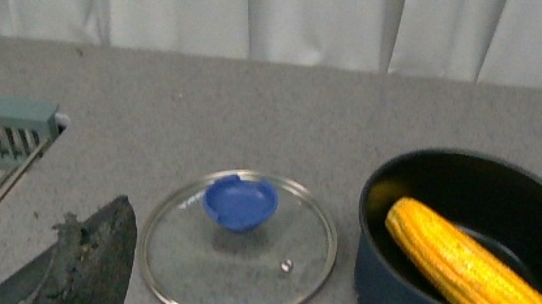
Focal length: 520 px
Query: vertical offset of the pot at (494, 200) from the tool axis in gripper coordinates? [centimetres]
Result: It's 21.6 cm down.
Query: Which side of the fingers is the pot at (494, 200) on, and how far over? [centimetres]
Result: 15.6 cm to the right.
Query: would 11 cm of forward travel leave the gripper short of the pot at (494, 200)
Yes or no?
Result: yes
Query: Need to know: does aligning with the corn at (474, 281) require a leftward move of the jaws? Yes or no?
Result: no
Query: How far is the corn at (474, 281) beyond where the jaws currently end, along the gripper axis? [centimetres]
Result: The corn at (474, 281): 17.8 cm.
